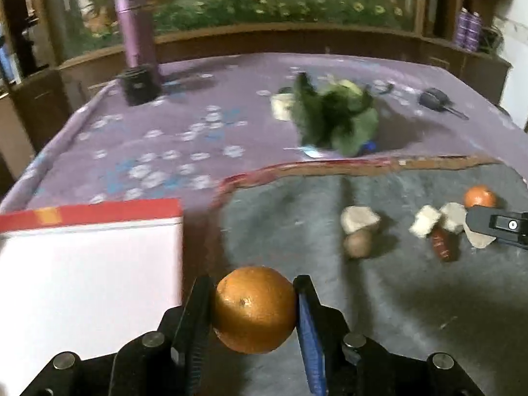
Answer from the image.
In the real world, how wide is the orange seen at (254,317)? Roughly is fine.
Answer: About 3 cm.
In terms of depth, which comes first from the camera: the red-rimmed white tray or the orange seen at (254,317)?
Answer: It looks like the orange is nearer.
